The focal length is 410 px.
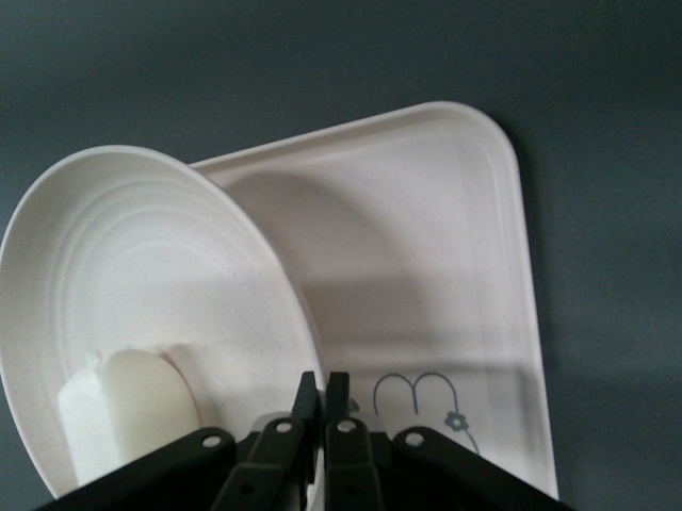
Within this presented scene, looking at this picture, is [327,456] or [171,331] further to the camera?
[171,331]

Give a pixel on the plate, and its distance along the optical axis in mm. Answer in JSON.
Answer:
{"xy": [140, 267], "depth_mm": 186}

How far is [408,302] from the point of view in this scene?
200mm

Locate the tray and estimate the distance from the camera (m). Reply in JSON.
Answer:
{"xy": [426, 267], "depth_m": 0.196}

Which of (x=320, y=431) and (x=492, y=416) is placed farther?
(x=492, y=416)

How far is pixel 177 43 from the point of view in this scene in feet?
0.788

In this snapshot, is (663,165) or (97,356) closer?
(663,165)

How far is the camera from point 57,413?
201 millimetres

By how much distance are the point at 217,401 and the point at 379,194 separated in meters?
0.122

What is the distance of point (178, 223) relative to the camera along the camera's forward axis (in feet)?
0.565

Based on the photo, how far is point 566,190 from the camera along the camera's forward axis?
17.4cm

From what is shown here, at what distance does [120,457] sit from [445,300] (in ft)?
0.514

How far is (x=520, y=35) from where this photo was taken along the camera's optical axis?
0.574 ft

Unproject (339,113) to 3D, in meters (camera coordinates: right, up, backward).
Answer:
(-0.002, 0.072, -0.207)

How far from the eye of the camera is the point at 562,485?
185 mm

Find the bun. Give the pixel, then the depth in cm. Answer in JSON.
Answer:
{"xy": [123, 409], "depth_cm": 17.5}

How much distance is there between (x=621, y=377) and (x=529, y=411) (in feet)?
0.133

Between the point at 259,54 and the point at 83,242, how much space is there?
130mm

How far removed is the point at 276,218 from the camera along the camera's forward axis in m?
0.224

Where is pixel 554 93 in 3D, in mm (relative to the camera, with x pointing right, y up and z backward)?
(89, 69, -172)
